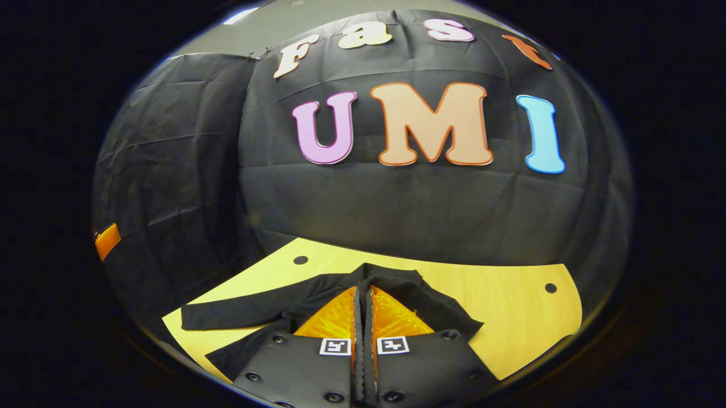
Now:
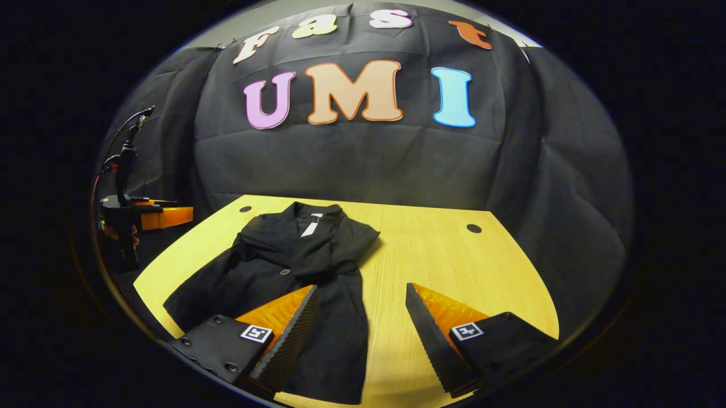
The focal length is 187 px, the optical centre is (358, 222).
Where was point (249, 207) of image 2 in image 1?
[305, 258]
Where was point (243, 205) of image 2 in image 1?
[297, 253]
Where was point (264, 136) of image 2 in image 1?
[322, 172]
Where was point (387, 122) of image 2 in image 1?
[474, 166]
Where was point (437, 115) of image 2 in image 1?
[529, 159]
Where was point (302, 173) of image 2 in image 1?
[371, 222]
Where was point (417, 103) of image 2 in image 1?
[507, 143]
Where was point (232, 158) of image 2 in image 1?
[283, 194]
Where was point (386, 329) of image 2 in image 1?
out of view
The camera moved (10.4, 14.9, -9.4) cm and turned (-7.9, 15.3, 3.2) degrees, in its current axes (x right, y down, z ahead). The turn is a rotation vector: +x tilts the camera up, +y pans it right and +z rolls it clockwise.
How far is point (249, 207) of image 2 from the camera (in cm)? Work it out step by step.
In image 1: (305, 258)
Lens distortion: too large to triangulate
Estimated depth: about 67.3 cm
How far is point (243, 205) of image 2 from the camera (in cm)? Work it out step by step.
In image 1: (297, 253)
Lens distortion: too large to triangulate
Estimated depth: about 69.3 cm
